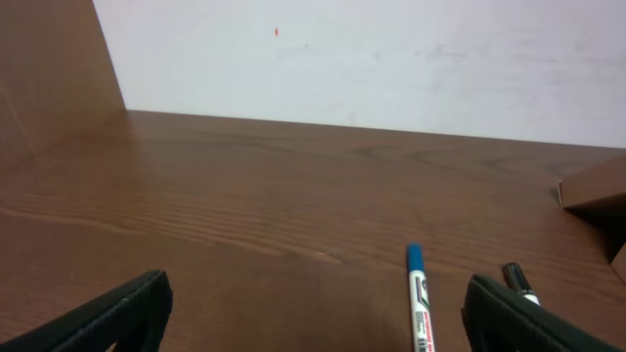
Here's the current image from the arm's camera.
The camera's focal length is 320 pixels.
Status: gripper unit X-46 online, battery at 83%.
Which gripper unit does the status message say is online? Unit X-46
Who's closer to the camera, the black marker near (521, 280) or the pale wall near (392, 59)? the black marker
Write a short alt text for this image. Two markers lie on a brown wood-grain surface between the dark fingers of a gripper, with a white panel behind.
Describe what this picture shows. A brown wood-grain surface holds a blue-capped marker and a black-capped marker, with dark gripper fingers at the bottom edge, a brown object at the right and a white panel at the back.
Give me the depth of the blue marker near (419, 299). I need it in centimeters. about 26.9 cm
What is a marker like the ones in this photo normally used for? It is normally used for writing or drawing on a surface.
